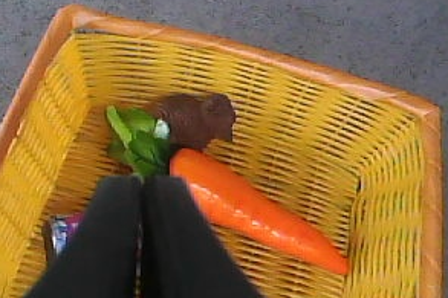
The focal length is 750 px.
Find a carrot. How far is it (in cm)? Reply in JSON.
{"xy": [231, 204], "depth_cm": 49.9}
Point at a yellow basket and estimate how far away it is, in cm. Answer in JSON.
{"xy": [340, 145], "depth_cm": 55.7}
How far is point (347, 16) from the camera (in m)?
0.665
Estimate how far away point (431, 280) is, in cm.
45.6
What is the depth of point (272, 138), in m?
0.565
